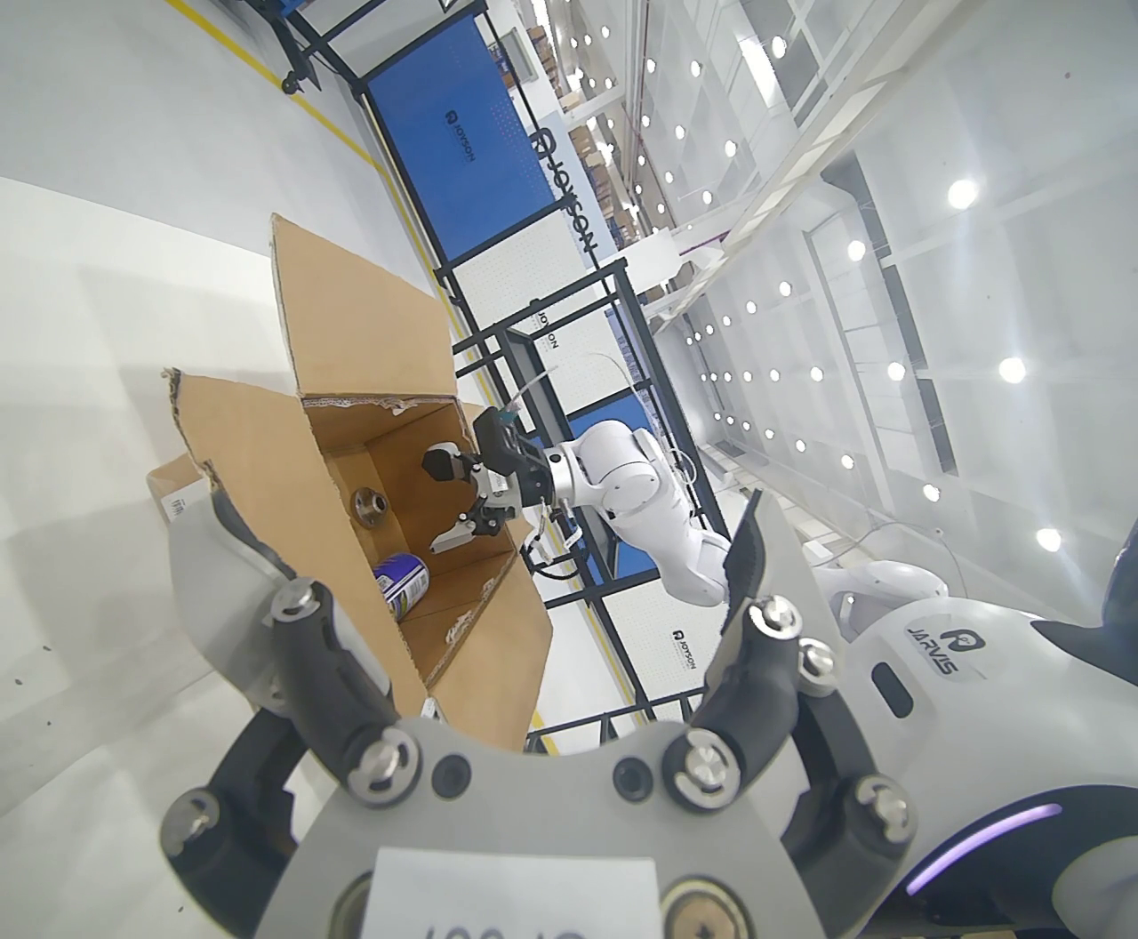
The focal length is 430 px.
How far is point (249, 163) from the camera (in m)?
1.601
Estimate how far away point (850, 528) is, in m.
5.364
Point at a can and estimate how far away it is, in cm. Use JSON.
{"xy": [404, 578], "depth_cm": 47.9}
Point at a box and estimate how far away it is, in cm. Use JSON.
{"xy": [369, 341], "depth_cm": 37.6}
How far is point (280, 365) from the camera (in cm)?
50.8
